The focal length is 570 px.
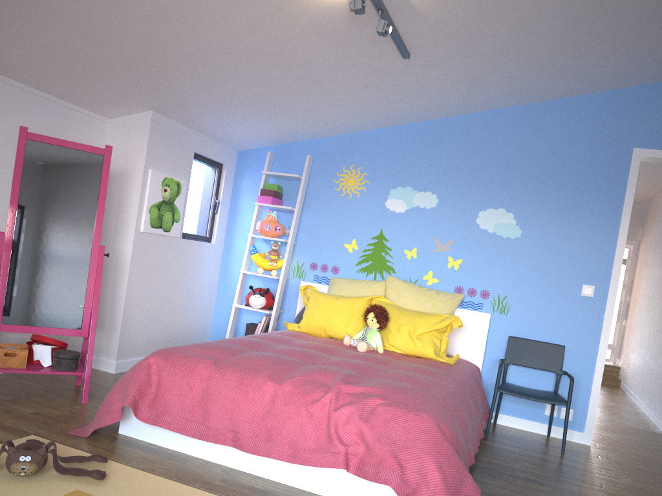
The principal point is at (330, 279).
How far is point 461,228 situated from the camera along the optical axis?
14.5 ft

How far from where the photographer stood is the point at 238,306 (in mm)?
4654

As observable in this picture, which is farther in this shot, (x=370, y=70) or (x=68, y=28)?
(x=370, y=70)

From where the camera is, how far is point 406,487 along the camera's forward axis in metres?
2.20

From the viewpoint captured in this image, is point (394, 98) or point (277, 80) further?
point (394, 98)

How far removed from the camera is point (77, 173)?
131 inches

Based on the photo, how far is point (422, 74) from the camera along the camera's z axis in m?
3.59

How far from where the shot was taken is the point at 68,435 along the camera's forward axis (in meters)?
2.72

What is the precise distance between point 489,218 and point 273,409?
2.54 m

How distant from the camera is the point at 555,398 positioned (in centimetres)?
384

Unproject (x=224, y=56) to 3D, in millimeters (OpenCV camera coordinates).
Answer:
(-589, -1235, 3168)

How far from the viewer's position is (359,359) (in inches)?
133

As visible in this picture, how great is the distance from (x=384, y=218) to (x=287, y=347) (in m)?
1.68

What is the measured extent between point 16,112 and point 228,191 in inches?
75.9

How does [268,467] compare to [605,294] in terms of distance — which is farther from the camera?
[605,294]

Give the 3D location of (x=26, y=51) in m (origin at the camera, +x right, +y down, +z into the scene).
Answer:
(-1.58, -1.18, 2.98)

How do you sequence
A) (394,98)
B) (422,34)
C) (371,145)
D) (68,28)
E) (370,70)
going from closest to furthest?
1. (68,28)
2. (422,34)
3. (370,70)
4. (394,98)
5. (371,145)

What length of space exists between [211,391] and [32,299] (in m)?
1.31

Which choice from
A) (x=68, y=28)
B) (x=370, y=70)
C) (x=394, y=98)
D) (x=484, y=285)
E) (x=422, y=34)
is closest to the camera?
(x=68, y=28)

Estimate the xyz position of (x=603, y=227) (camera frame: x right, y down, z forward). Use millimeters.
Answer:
(1943, -370, 4081)

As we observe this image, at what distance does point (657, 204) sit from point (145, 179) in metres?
8.00

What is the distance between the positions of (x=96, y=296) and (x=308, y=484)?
67.4 inches

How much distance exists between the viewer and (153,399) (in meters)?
2.72
